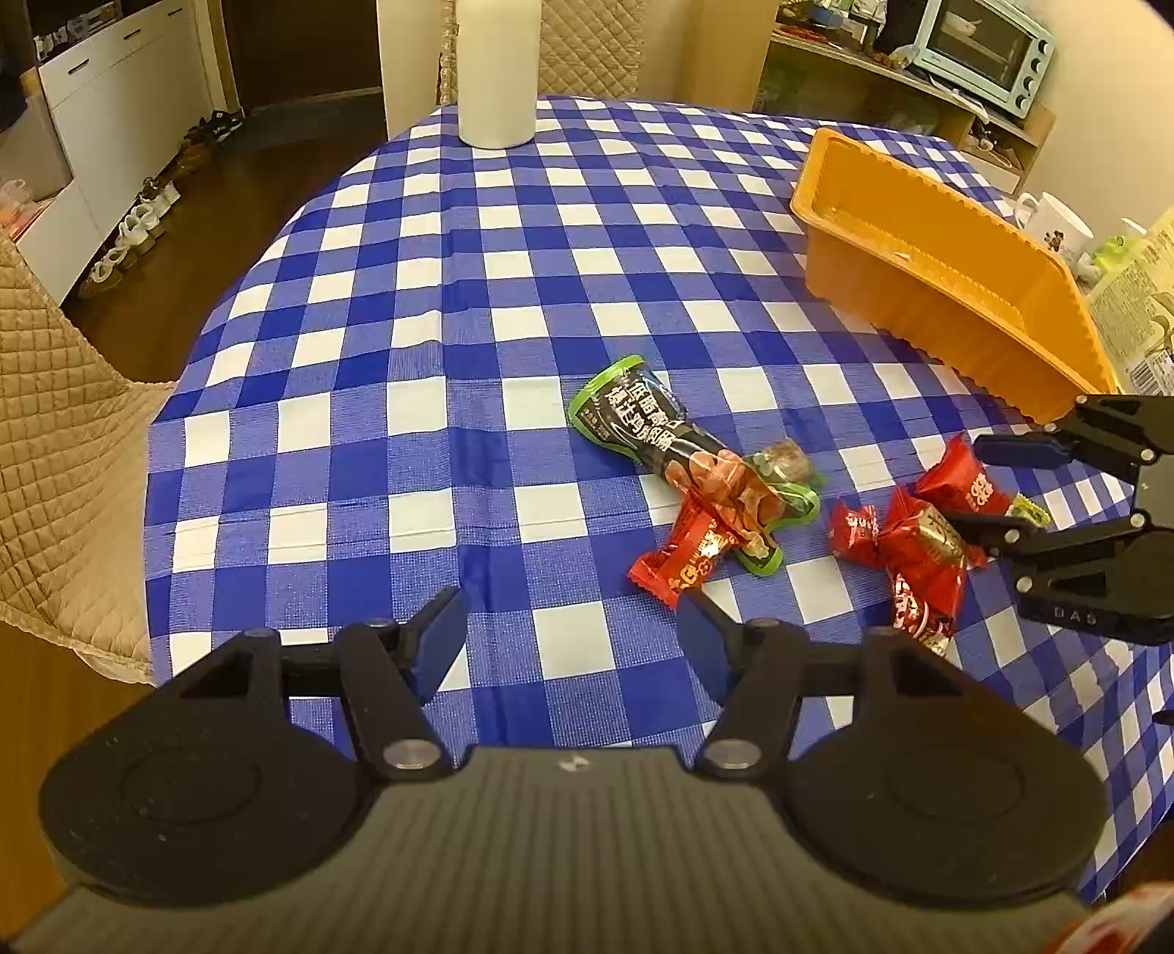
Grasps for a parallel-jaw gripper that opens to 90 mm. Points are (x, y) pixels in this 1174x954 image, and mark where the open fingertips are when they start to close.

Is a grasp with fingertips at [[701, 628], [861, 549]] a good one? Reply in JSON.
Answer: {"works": false, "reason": "misses"}

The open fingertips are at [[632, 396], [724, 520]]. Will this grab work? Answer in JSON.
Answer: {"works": false, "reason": "too_narrow"}

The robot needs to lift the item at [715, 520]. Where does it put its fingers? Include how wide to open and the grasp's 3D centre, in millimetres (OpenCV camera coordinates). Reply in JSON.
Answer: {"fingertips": [[617, 500], [726, 415]], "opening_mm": 75, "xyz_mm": [46, -4, 244]}

